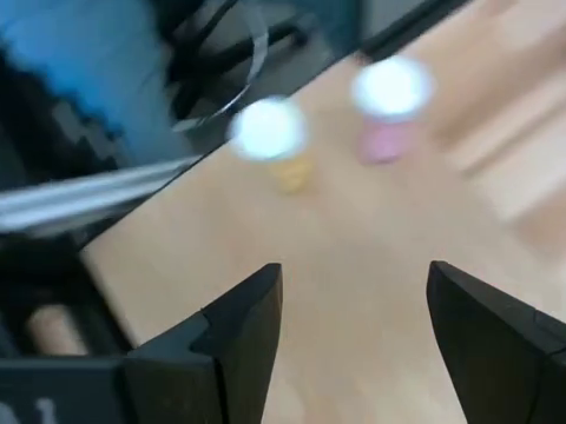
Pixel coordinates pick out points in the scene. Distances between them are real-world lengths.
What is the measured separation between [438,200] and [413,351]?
78 millimetres

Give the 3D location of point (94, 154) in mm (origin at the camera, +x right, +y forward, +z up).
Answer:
(-177, 383, 54)

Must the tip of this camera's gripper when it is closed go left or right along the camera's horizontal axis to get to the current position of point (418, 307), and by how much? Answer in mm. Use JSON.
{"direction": "right", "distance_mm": 46}

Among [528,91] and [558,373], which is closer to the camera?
[558,373]

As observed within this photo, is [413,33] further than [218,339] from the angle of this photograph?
Yes

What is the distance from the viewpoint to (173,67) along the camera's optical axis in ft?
3.615

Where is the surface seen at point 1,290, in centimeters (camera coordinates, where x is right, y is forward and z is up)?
(-13.8, 20.2, -3.9)

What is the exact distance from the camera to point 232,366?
2.61 inches

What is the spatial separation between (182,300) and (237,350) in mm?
149

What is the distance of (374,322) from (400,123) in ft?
0.324

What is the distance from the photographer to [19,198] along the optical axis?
7.93 inches

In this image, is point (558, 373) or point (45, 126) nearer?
point (558, 373)

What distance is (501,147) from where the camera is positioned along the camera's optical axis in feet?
0.789

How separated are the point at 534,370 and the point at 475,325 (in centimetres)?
1.8

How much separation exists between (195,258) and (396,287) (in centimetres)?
10.8

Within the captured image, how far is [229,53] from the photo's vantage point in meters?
1.104

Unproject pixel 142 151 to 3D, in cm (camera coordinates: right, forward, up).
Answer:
(-18.6, 53.1, 8.1)

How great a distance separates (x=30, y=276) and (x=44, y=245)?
0.018 m

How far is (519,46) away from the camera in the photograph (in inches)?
9.98

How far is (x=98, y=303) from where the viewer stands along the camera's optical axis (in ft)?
0.775

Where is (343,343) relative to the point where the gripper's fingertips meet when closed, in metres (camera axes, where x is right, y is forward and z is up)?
(0.009, 0.082, -0.046)

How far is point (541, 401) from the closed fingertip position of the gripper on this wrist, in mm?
56

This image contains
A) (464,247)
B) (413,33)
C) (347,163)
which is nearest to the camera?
(464,247)

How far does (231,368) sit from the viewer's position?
0.066m

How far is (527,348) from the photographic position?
5.9cm

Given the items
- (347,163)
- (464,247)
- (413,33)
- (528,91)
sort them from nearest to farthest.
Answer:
(464,247), (347,163), (528,91), (413,33)

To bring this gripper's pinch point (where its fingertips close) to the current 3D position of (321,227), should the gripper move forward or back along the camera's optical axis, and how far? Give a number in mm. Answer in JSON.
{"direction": "forward", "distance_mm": 98}
